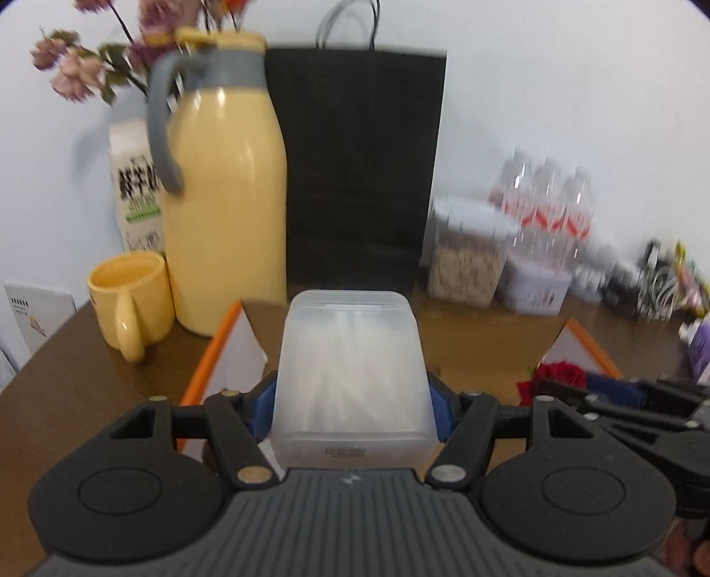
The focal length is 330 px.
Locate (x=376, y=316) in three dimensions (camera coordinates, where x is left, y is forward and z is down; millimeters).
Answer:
(-10, 143, 9)

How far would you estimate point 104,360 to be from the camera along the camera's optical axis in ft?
0.902

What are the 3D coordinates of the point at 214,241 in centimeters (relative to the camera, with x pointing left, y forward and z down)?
(12.9, 28.9, -5.2)

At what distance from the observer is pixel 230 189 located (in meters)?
0.274

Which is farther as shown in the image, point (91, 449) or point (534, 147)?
point (534, 147)

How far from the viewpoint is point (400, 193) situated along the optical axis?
0.398 m

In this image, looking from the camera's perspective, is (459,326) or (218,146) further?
(459,326)

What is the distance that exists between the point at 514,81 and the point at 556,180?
0.182 meters

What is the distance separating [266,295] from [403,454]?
27.1 cm

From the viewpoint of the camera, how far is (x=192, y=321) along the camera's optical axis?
32.8 cm

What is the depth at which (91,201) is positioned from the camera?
0.517 metres

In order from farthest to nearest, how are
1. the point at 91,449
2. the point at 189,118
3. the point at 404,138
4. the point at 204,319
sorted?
the point at 404,138 > the point at 204,319 > the point at 189,118 > the point at 91,449

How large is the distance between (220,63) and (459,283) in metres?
0.387

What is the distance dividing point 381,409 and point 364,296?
2.26 inches

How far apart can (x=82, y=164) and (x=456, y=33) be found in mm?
743

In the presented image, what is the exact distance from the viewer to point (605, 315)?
1.509 feet

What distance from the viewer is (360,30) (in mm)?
381

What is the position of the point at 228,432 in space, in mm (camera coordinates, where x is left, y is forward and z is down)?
(32, 75, 35)

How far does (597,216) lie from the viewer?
49.8 cm

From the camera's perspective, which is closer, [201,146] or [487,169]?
[201,146]

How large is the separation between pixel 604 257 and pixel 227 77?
627 mm

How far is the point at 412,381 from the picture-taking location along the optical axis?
4.84 inches

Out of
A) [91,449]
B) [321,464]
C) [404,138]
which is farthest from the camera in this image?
[404,138]
